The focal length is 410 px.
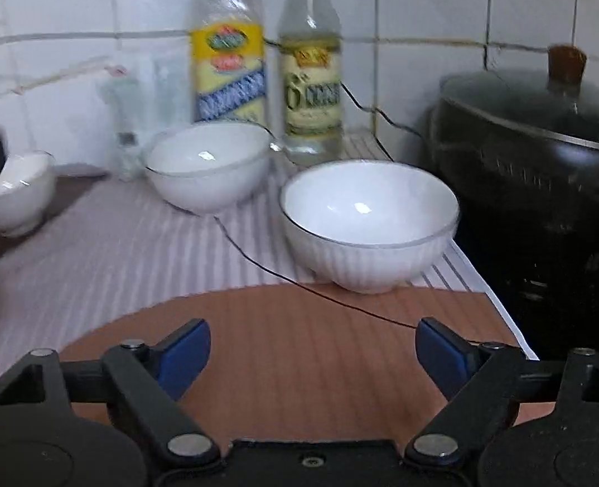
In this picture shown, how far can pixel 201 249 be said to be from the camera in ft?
1.052

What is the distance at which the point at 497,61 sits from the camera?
1.484 feet

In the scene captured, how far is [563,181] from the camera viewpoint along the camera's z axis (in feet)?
0.814

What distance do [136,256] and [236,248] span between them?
0.082 m

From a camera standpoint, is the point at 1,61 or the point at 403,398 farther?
the point at 1,61

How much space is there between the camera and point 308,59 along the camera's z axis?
37.7 cm

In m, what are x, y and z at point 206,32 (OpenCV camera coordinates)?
(-0.089, -0.199, 0.353)

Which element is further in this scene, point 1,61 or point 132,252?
point 1,61

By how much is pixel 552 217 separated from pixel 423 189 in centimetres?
10.2

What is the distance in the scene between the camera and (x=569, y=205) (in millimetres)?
254

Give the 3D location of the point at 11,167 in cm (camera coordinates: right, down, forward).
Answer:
(-32.7, -8.3, 38.5)

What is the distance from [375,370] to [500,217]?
0.558 ft

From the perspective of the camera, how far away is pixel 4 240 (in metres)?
0.347

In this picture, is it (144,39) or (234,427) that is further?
(144,39)

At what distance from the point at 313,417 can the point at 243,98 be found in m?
0.306

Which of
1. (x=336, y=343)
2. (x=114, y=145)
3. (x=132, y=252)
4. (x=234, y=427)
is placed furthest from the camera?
(x=114, y=145)

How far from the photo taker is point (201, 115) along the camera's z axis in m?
0.397

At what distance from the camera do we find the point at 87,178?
0.453m

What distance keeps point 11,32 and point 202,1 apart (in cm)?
24.8

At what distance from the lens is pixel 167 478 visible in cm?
5.1

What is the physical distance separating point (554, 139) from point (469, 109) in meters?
0.073

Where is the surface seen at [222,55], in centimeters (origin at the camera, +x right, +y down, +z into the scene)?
(-7.4, -17.8, 36.4)

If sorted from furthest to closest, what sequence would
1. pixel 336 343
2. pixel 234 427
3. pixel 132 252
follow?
pixel 132 252
pixel 336 343
pixel 234 427
